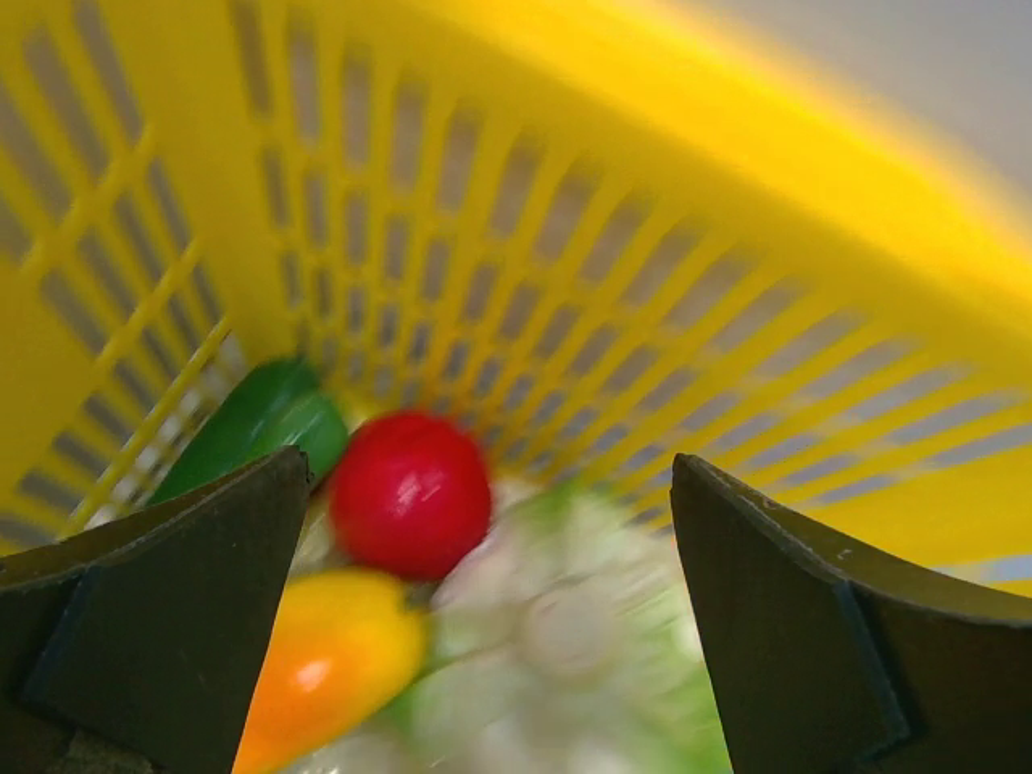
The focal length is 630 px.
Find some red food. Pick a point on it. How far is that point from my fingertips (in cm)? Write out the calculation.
Where the fingertips would meet: at (488, 466), depth ≈ 14.9 cm
Red food: at (410, 487), depth ≈ 24.8 cm
Forward = object depth − fingertip depth = 24.8 − 14.9 = 9.9 cm
Right of the fingertips ≈ -3.5 cm
Down from the fingertips ≈ 2.0 cm
Total distance = √(forward² + right² + down²) = √(9.9² + (-3.5)² + 2.0²) = 10.7 cm
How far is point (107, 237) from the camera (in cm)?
18.2
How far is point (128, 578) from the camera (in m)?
0.081
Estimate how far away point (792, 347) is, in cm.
18.0
